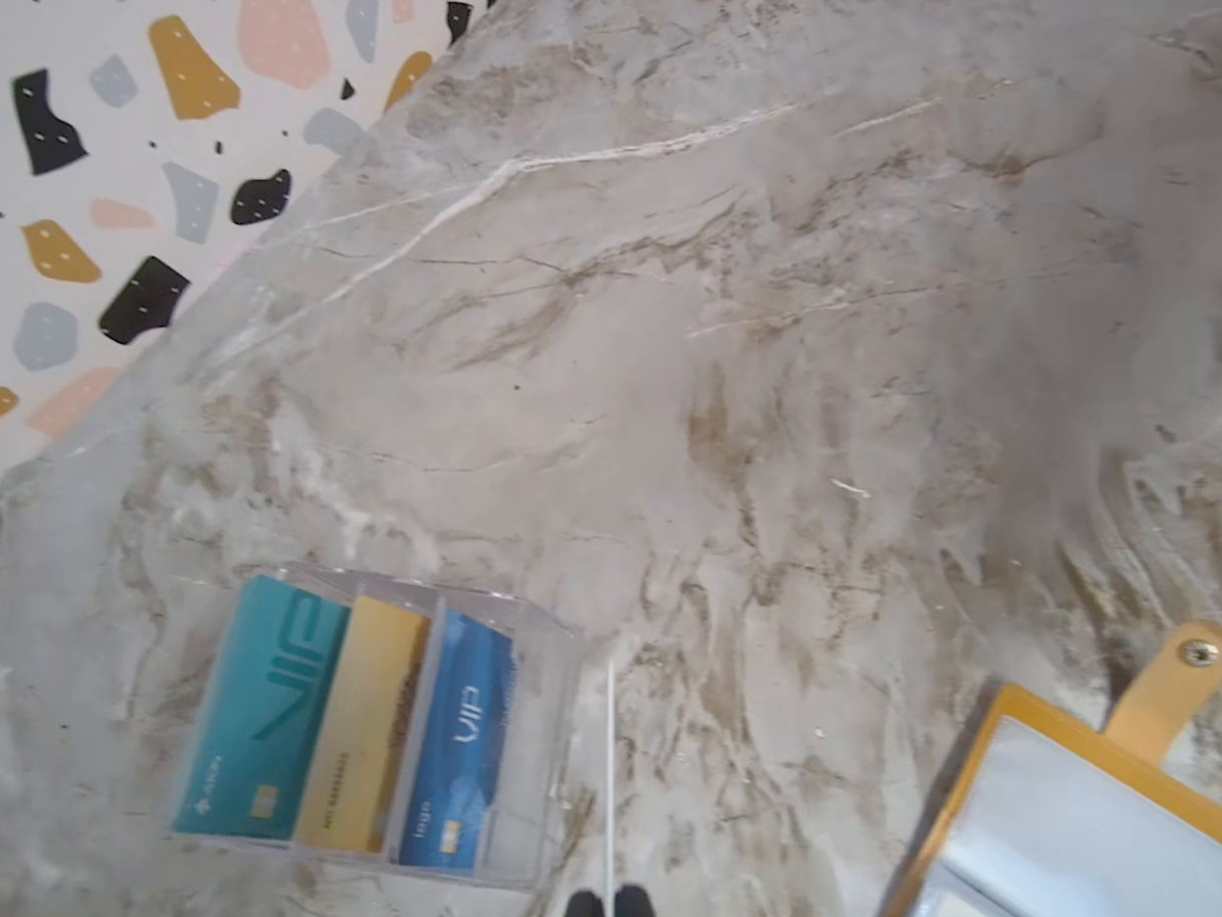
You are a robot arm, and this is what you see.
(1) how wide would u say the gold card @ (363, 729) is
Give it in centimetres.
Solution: Close to 3.2 centimetres.
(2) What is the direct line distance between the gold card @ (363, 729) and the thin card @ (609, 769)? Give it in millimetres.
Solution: Estimated: 103 millimetres.
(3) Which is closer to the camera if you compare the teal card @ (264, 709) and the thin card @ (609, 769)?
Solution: The teal card, I think.
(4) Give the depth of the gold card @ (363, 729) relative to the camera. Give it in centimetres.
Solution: Maybe 25.8 centimetres.
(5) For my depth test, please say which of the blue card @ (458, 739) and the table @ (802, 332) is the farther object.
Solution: That's the table.
